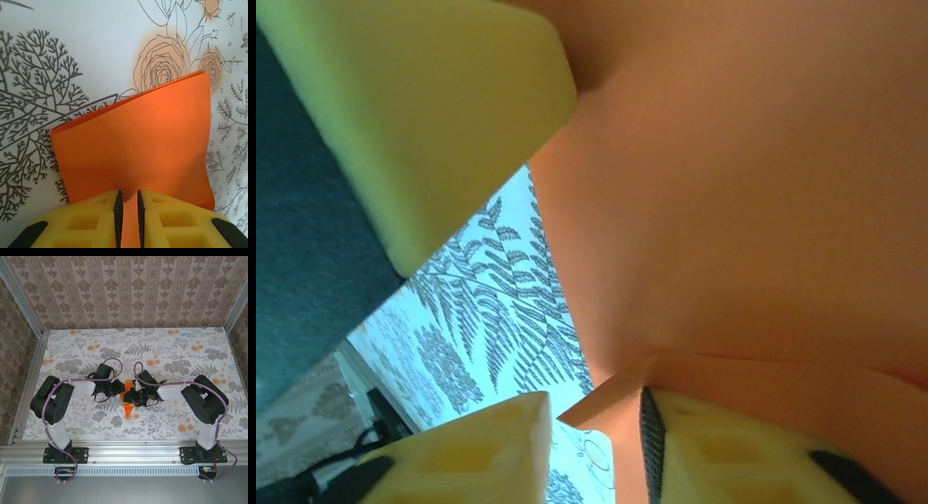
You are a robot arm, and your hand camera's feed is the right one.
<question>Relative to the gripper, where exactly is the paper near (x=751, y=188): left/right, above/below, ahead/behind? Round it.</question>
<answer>2 cm to the right / 5 cm up / 1 cm back.</answer>
